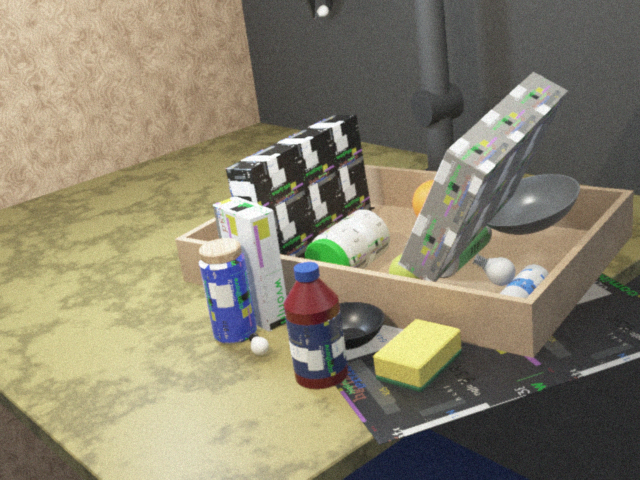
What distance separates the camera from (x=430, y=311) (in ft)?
3.692

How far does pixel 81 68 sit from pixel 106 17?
130mm

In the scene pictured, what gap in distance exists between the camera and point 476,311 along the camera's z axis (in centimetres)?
108.2

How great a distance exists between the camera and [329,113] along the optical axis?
2.057m

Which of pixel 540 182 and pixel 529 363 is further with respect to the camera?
pixel 540 182

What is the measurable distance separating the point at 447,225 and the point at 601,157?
56.4 centimetres

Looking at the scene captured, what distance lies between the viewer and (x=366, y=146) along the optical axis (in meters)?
1.966

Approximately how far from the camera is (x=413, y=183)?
1.540 m

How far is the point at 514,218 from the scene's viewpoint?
1340 mm

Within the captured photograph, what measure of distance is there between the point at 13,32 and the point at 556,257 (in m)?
1.219

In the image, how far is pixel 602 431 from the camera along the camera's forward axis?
5.747ft

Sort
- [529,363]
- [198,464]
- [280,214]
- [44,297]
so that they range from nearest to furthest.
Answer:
[198,464] → [529,363] → [280,214] → [44,297]

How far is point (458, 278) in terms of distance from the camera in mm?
1279

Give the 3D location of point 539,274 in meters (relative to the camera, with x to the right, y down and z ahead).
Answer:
(0.300, 0.047, 1.170)

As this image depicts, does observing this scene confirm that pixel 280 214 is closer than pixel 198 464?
No

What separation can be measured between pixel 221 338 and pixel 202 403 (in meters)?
0.140

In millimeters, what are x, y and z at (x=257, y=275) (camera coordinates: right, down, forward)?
(-86, 49, 1175)

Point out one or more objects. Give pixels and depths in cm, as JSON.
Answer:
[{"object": "bulb", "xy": [258, 344], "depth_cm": 113.7}, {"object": "bowl", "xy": [536, 204], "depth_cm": 135.1}]
